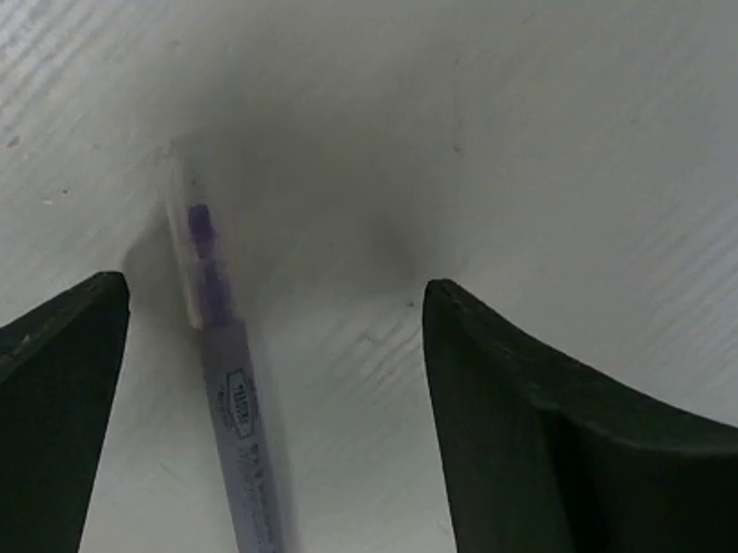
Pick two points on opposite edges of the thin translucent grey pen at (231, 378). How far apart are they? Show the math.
Physical size: about 1.1 cm
Edge pixels: (205, 384), (252, 374)
Apparent size = sqrt((252 - 205)^2 + (384 - 374)^2) = 48 px
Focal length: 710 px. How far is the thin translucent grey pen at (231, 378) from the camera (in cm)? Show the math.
Distance from the camera = focal length * physical size / apparent size = 710 * 1.1 / 48 = 16.3 cm
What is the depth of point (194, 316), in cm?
15.3
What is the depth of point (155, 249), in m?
0.148
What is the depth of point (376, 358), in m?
0.159
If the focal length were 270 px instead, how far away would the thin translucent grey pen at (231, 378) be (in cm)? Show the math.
Distance from the camera = focal length * physical size / apparent size = 270 * 1.1 / 48 = 6.2 cm
